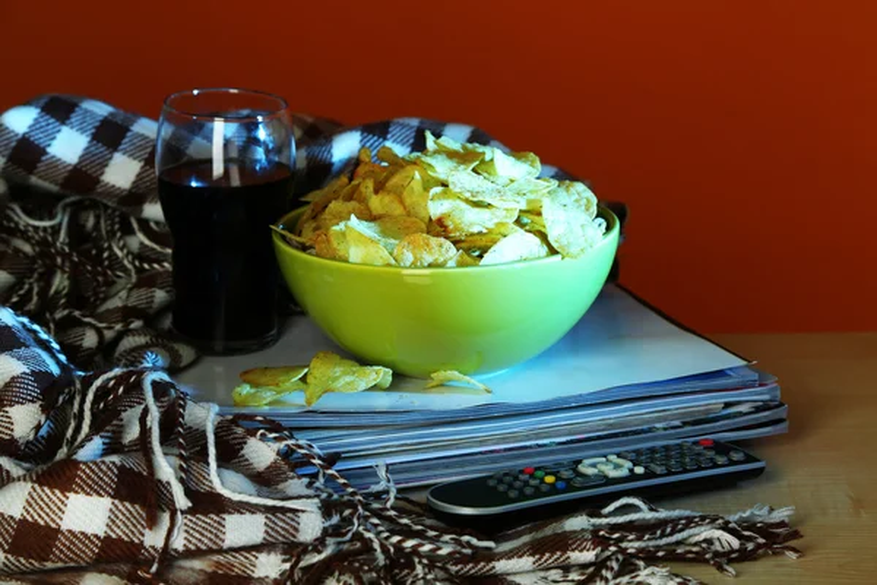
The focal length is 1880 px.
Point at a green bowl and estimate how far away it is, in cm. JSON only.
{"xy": [446, 306], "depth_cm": 103.4}
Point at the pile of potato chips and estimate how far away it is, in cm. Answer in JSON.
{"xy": [449, 209], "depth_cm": 103.6}
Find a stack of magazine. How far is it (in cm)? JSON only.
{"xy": [524, 402], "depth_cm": 103.3}
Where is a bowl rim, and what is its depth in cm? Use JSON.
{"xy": [507, 265], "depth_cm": 103.1}
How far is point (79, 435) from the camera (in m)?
0.979
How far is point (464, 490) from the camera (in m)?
0.979
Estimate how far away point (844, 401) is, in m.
1.151
